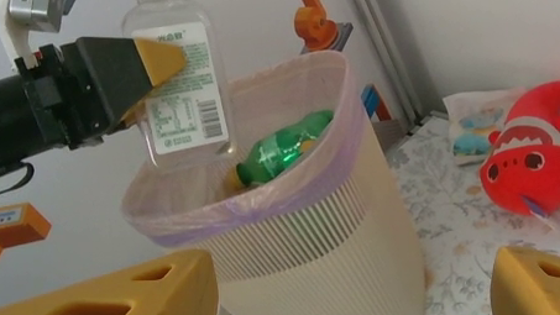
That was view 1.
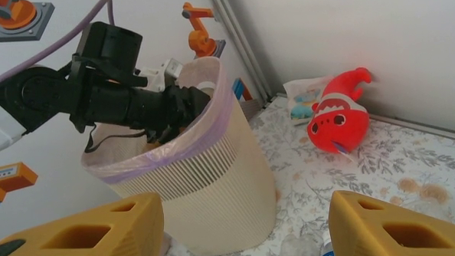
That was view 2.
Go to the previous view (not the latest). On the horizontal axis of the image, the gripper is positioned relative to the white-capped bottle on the right.
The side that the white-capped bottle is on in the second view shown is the right.
